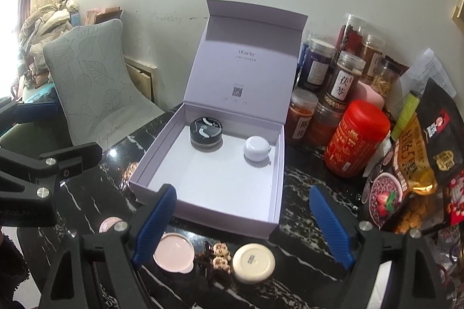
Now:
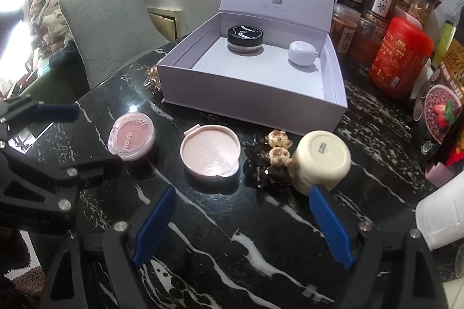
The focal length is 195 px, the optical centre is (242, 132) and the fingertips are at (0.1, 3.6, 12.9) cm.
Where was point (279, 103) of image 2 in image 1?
[223, 219]
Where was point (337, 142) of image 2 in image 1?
[264, 253]
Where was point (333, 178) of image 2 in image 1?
[257, 280]
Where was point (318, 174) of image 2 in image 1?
[245, 278]
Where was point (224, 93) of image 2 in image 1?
[181, 209]
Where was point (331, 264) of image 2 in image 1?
out of view
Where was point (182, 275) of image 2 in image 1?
out of view
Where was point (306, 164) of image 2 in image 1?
[237, 271]
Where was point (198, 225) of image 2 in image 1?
[168, 298]
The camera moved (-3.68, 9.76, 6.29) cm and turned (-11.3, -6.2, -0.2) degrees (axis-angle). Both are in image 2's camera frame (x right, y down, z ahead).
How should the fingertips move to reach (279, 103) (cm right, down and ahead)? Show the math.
In image 1: (223, 219)
Lens distortion: too large to triangulate
Estimated depth ~ 20.0 cm
Right of the camera ~ 3.9 cm
Down from the camera ~ -3.1 cm
From the fingertips = (right, down, depth) - fingertips = (3.9, -3.1, 20.0) - (0.1, 3.6, 12.9) = (3.8, -6.7, 7.1) cm
Between the fingers? no
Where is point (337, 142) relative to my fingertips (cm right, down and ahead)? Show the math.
In image 1: (264, 253)
Lens distortion: too large to triangulate
Estimated depth ~ 16.3 cm
Right of the camera ~ 8.7 cm
Down from the camera ~ 0.9 cm
From the fingertips = (right, down, depth) - fingertips = (8.7, 0.9, 16.3) - (0.1, 3.6, 12.9) = (8.6, -2.7, 3.4) cm
Between the fingers? no
